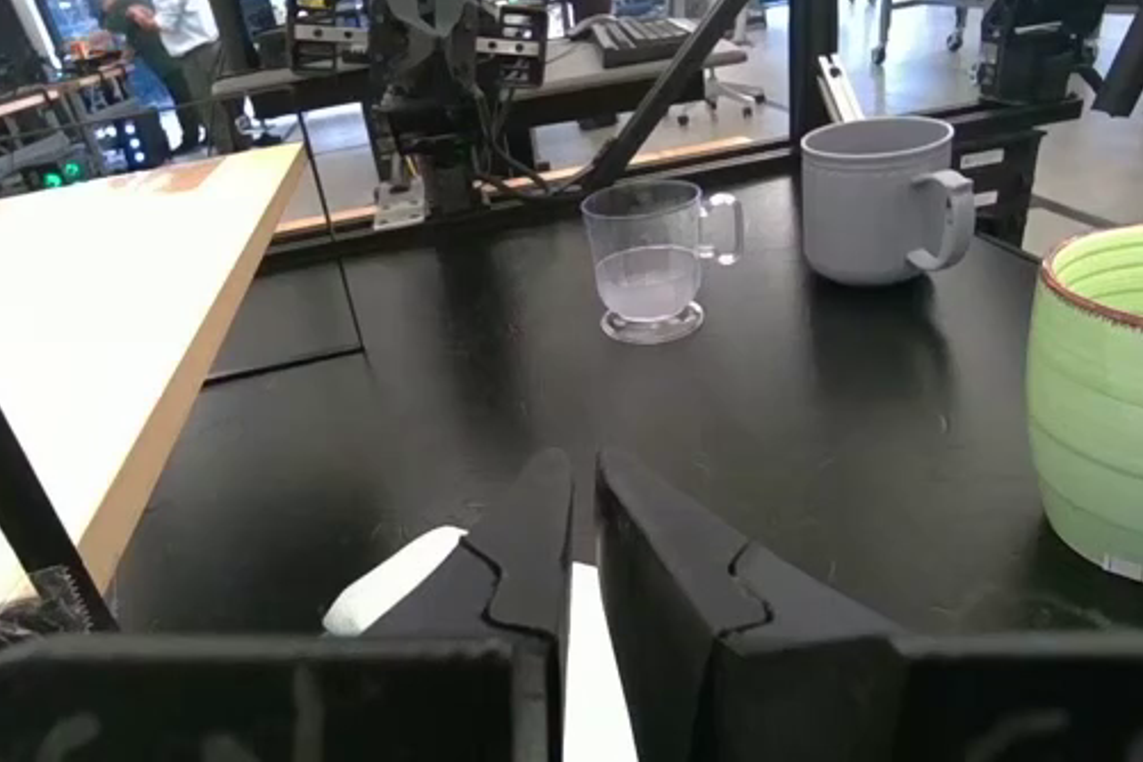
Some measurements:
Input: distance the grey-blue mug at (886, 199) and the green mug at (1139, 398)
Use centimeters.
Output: Close to 24.7 centimeters.
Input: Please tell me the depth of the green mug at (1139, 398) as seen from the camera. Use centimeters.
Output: Estimated at 21.3 centimeters.
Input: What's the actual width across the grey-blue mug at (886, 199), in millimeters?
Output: 99 millimeters, roughly.
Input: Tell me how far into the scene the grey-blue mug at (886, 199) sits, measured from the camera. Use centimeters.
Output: I'd say 43.3 centimeters.
